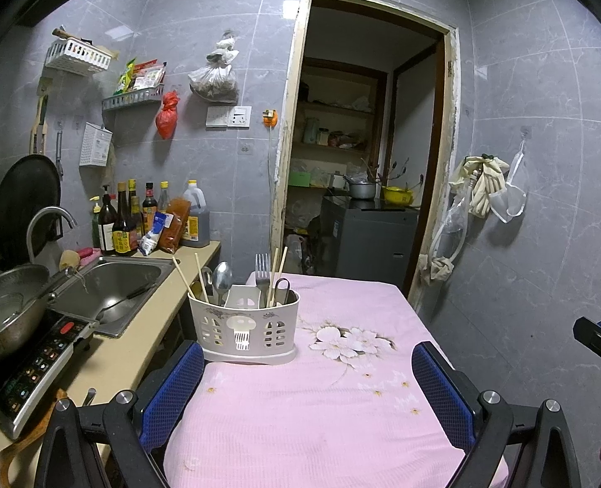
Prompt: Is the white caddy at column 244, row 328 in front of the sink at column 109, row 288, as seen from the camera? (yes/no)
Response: Yes.

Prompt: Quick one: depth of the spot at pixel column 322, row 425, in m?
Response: Depth: 0.299 metres.

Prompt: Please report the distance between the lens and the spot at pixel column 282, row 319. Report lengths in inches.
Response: About 15.8 inches from the camera.

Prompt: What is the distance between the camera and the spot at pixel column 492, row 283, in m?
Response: Its depth is about 0.795 metres.

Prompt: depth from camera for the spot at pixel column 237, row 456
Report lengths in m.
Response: Around 0.234 metres.

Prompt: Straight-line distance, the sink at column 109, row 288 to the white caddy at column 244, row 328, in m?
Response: Roughly 0.686 metres.

